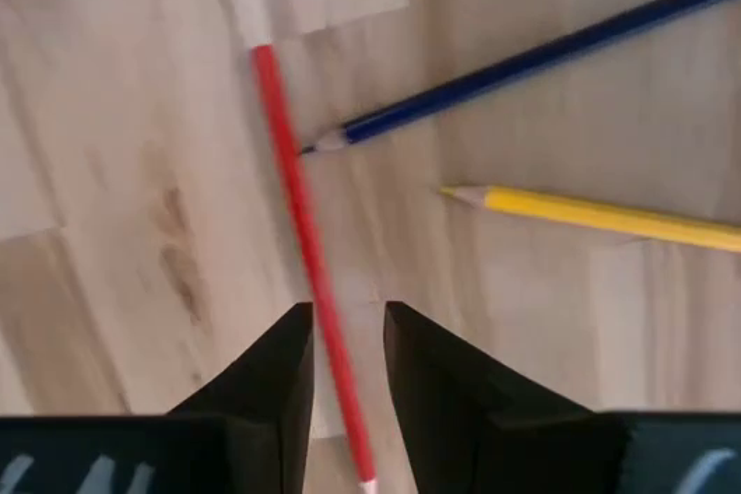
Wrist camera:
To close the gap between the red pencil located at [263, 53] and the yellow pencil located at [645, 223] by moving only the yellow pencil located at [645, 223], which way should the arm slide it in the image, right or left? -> left
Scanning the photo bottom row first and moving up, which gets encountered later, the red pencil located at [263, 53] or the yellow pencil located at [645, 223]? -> the red pencil
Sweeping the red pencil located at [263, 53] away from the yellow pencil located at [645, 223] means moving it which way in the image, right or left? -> left
